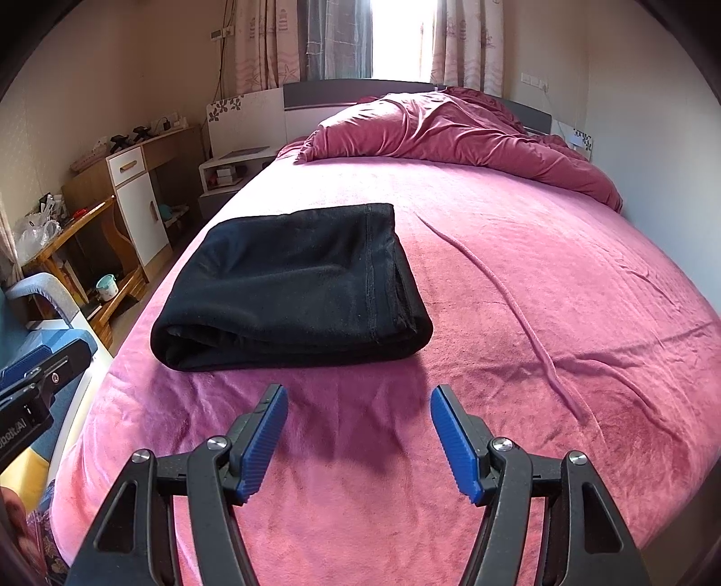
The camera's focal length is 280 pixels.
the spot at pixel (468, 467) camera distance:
71 mm
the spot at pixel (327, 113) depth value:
1435 mm
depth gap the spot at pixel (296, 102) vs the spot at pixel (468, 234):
886 mm
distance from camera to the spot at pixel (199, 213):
1794 mm
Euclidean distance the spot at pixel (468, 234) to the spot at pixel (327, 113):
1542 mm
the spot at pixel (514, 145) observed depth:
908 mm
